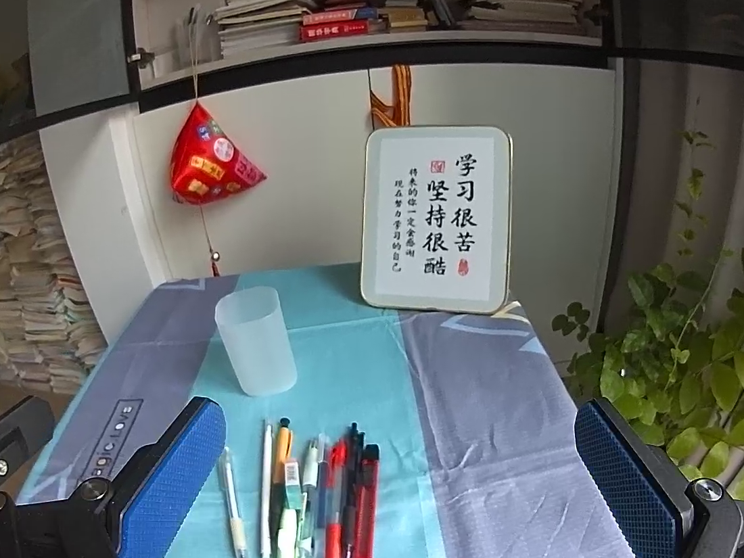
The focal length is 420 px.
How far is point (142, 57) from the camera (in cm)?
68.7
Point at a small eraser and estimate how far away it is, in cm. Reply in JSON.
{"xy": [291, 477], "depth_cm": 29.8}
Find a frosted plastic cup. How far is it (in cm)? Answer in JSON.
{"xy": [256, 343], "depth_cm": 38.6}
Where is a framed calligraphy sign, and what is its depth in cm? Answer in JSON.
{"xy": [437, 220], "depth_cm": 52.9}
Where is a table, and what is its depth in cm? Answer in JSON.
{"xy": [506, 460], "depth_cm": 32.4}
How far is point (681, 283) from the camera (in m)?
0.525
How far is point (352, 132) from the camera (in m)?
0.779
